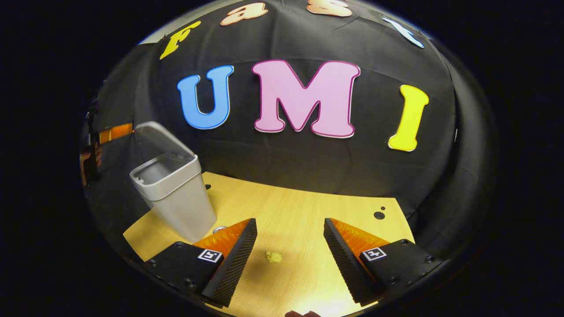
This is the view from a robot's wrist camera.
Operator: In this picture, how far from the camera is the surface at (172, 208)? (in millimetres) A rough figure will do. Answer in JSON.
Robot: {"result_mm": 260}
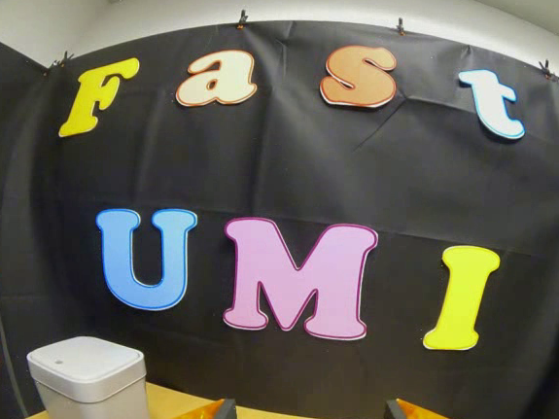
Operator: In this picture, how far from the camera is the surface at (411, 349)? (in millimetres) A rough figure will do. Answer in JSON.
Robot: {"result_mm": 618}
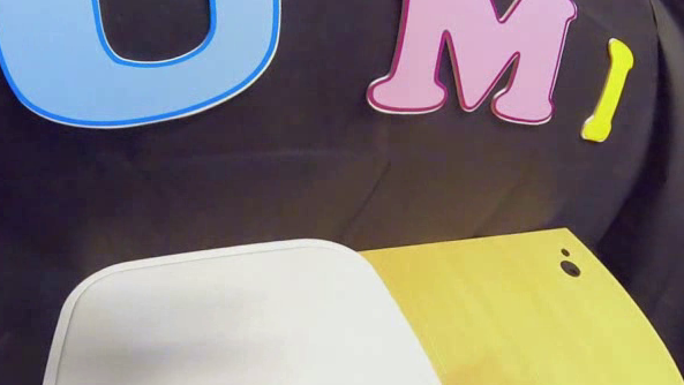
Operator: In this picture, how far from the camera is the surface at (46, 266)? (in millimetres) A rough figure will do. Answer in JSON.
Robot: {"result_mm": 437}
